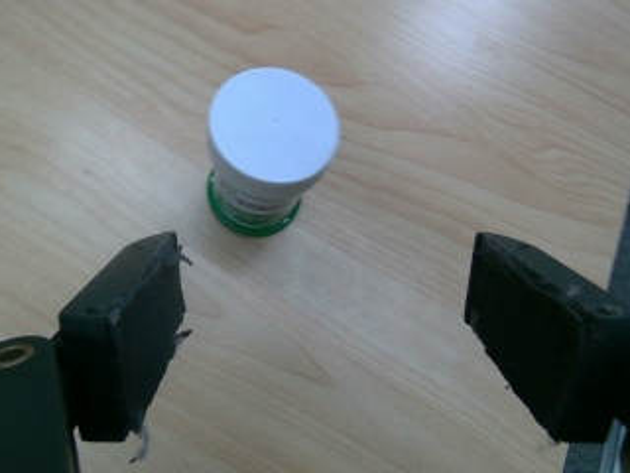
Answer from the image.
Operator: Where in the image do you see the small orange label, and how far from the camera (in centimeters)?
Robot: I don't see a small orange label.
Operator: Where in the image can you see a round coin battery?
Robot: This image doesn't seem to have a round coin battery in it.
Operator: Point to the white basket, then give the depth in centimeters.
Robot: I don't see a white basket.
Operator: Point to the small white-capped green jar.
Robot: 270,148
